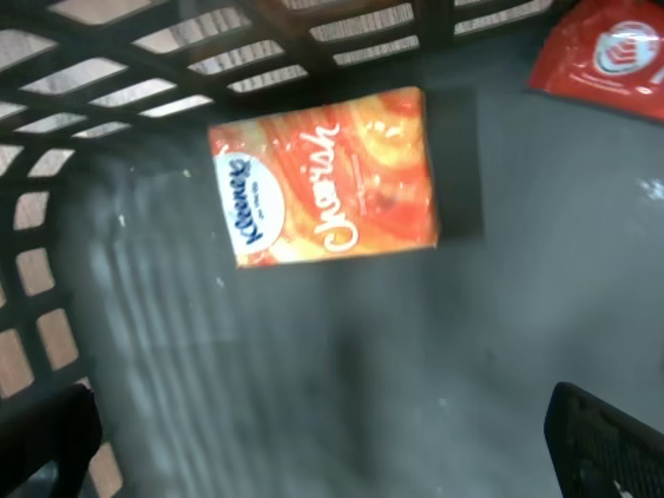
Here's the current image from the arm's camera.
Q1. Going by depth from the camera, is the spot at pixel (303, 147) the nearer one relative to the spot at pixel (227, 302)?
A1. yes

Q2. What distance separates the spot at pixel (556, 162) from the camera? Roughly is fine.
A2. 155 mm

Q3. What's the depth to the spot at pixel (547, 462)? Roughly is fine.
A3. 180 mm

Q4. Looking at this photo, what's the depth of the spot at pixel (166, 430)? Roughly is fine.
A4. 228 mm

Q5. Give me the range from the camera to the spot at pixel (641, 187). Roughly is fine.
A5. 150 mm

